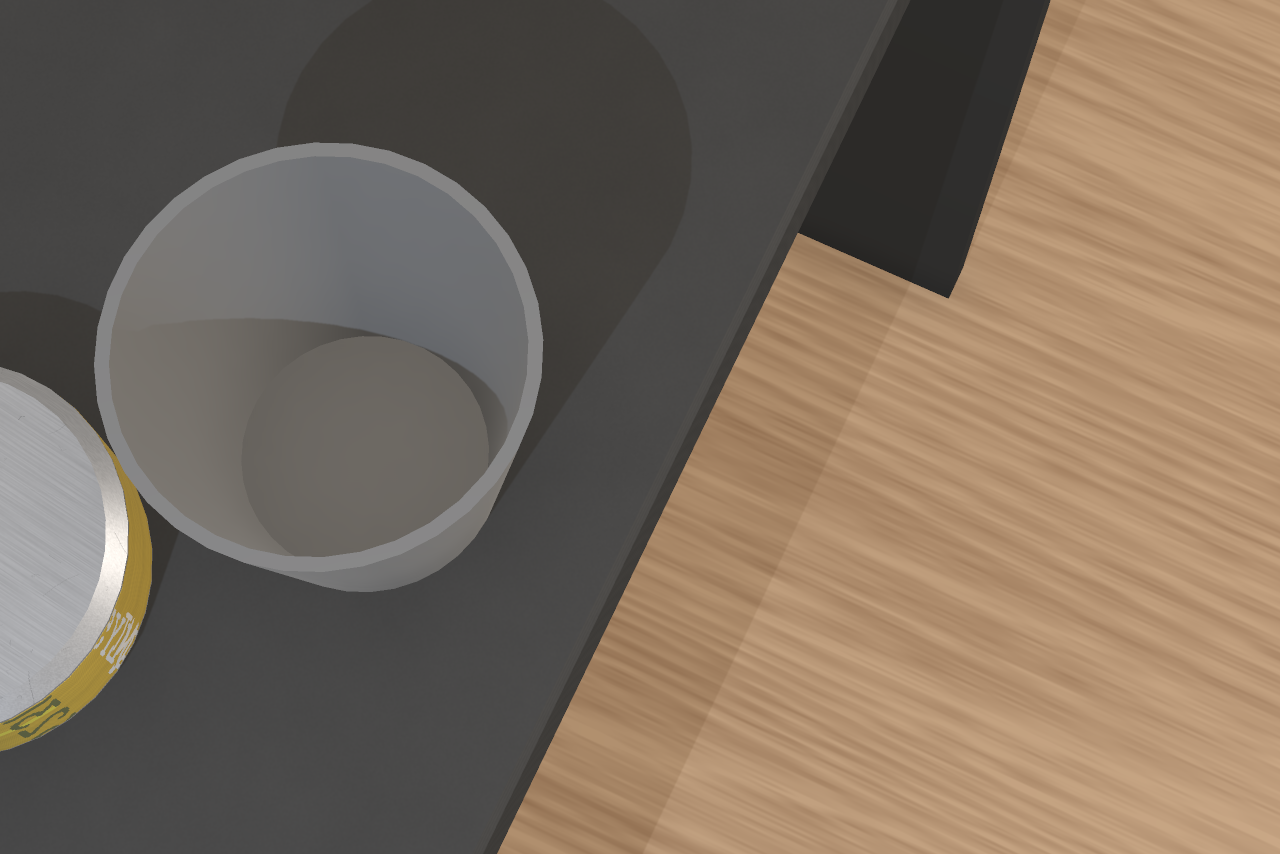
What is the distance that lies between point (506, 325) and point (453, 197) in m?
0.032

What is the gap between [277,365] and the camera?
59.3 cm

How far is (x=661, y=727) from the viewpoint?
136.8 cm

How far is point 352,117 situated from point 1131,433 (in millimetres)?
864

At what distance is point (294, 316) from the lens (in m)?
0.581

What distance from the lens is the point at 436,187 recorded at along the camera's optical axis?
52.3 centimetres

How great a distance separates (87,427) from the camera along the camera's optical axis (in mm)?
564

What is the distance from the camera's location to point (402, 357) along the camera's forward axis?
1.957 ft

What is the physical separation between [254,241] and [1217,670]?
3.045 feet

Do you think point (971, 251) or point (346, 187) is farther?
point (971, 251)

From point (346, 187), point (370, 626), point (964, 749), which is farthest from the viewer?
point (964, 749)

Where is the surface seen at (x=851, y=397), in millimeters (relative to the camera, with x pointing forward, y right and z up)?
(1415, 117, 16)

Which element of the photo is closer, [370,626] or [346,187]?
[346,187]

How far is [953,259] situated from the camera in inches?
53.99

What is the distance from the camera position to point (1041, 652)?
1376mm

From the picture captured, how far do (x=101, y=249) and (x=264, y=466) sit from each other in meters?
0.069

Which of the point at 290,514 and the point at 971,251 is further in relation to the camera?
the point at 971,251

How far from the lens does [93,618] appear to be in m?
0.551

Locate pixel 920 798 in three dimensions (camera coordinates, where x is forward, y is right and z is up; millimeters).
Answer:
(1355, 149, -197)

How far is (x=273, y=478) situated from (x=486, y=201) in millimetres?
84

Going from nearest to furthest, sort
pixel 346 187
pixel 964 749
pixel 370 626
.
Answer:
pixel 346 187 < pixel 370 626 < pixel 964 749

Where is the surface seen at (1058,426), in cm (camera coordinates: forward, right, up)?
(140.9, 23.1, 0.0)
